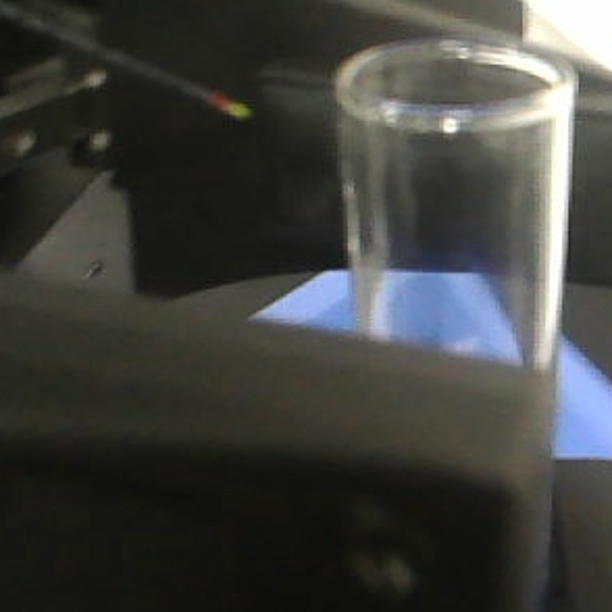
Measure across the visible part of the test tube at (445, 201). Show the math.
Physical size ≈ 2.5 cm
Edges: (345, 195), (567, 209)
Size in pixels = sqrt((567 - 345)^2 + (209 - 195)^2) = 222 px
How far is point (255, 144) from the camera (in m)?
0.149
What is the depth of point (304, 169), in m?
0.148
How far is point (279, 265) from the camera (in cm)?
15.7
